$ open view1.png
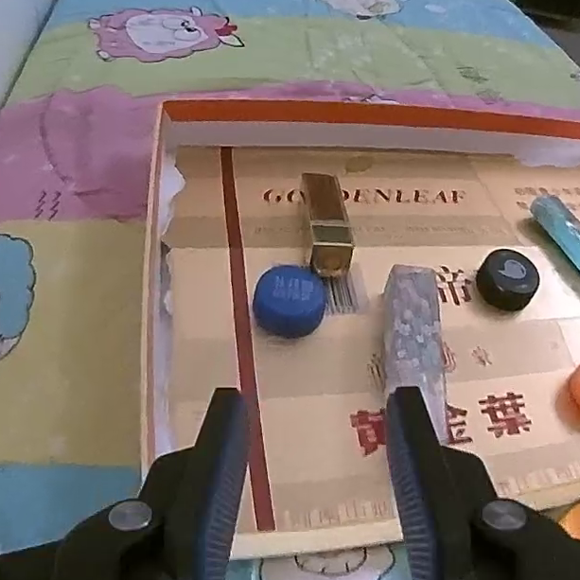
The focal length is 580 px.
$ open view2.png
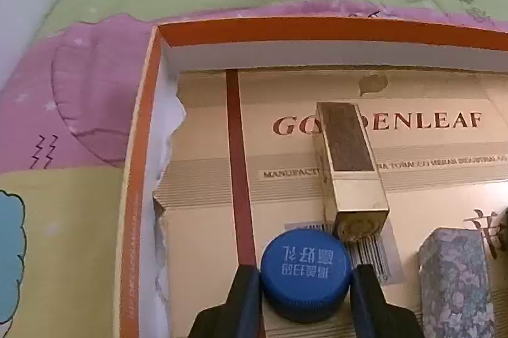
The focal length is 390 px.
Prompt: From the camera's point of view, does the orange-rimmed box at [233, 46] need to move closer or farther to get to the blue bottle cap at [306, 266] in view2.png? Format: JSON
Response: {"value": "closer"}

